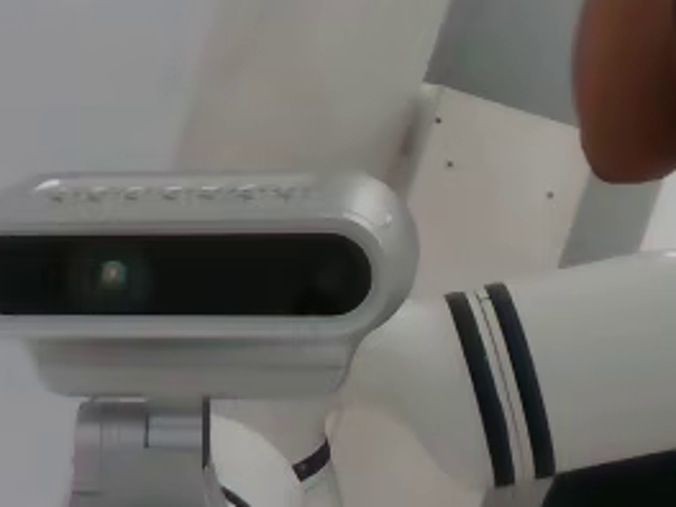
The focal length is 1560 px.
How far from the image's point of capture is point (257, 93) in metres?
1.48

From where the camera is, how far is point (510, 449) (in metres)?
0.50

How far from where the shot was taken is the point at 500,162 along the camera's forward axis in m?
1.51

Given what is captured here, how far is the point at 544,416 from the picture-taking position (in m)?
0.49

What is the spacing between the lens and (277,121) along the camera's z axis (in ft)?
4.87

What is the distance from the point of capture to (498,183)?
1514 millimetres

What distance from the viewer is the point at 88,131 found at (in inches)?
26.31

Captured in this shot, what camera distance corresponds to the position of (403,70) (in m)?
1.50
